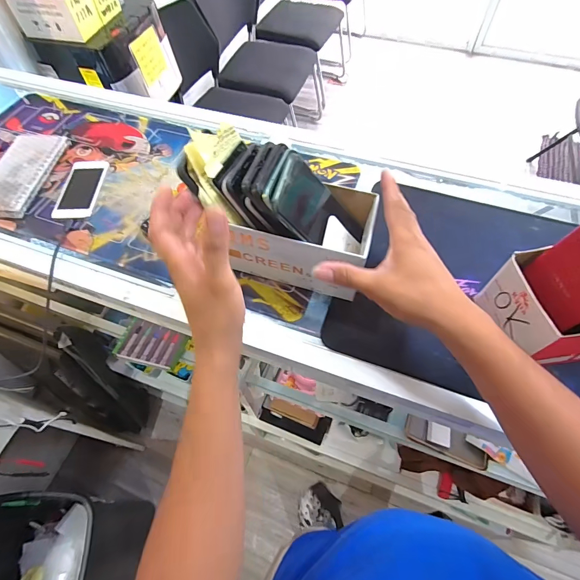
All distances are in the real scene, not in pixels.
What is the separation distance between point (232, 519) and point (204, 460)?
0.068 m

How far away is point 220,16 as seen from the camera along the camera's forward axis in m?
1.920

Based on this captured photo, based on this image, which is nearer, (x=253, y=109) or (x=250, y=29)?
(x=253, y=109)

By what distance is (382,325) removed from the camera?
42.5 centimetres

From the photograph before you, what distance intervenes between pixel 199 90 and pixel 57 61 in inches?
36.29

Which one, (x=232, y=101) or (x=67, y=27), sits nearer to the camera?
(x=67, y=27)

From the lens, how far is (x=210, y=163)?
0.361m

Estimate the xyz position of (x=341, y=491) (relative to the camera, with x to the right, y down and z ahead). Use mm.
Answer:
(180, 696, 1206)

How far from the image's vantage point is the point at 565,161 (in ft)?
6.574

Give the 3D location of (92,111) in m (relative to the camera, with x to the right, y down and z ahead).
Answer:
(-0.382, -0.345, 0.672)

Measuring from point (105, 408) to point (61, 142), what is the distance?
0.815m

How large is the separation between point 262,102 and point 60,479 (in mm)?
1893

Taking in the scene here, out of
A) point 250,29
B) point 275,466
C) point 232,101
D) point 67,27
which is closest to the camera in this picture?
point 67,27

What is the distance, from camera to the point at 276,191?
0.343m

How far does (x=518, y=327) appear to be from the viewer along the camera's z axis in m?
0.362

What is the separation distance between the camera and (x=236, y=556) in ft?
1.063

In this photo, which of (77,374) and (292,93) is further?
(292,93)

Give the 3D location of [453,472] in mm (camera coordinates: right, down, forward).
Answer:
(444, 498, 949)

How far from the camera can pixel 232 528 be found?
322 mm

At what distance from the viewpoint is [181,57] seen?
1717 millimetres

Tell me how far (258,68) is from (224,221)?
2197mm

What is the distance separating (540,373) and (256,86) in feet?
7.434

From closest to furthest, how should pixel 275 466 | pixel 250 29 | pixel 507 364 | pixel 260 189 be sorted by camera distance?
pixel 507 364, pixel 260 189, pixel 275 466, pixel 250 29
